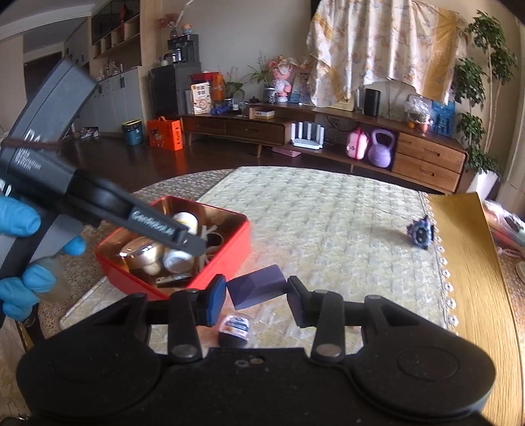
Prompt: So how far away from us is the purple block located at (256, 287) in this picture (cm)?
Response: 13.3 centimeters

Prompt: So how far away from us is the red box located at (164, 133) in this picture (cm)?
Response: 225.8 centimeters

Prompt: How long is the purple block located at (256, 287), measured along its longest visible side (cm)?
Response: 3.3 centimeters

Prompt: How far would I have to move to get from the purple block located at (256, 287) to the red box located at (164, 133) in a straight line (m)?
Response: 2.516 meters

